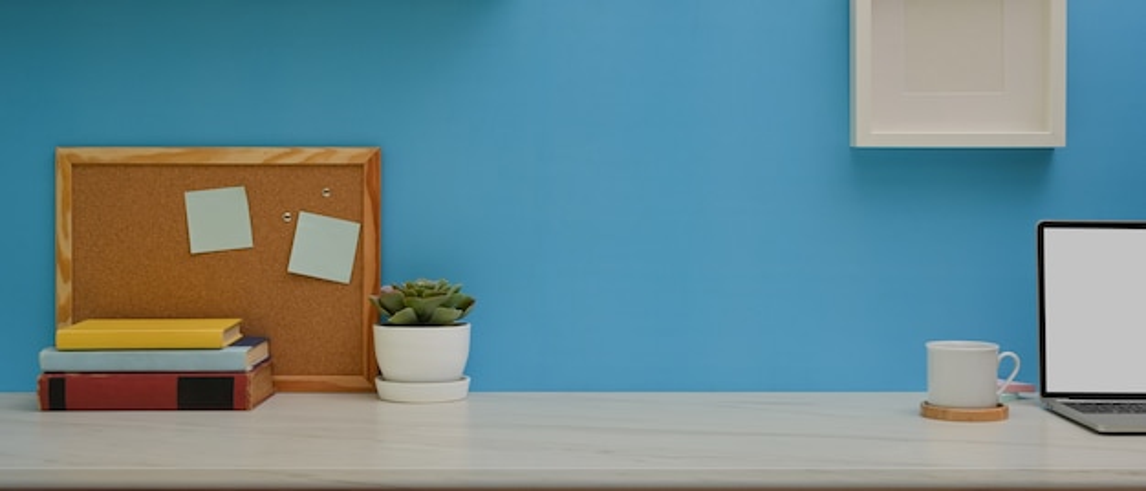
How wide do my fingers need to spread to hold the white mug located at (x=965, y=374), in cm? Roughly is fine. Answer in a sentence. The true width of the white mug located at (x=965, y=374) is 7 cm.
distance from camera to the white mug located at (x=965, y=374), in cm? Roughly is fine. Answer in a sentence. Along the camera's viewing axis, the white mug located at (x=965, y=374) is 219 cm out.
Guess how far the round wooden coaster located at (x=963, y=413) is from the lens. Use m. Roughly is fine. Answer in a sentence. The round wooden coaster located at (x=963, y=413) has a depth from the camera of 2.17 m.
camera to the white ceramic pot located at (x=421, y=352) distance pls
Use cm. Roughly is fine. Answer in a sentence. The white ceramic pot located at (x=421, y=352) sits 230 cm from the camera.
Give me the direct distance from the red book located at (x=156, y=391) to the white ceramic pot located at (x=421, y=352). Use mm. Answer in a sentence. The red book located at (x=156, y=391) and the white ceramic pot located at (x=421, y=352) are 292 mm apart.
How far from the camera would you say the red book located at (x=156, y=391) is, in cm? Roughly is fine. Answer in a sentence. Looking through the camera, the red book located at (x=156, y=391) is about 224 cm away.
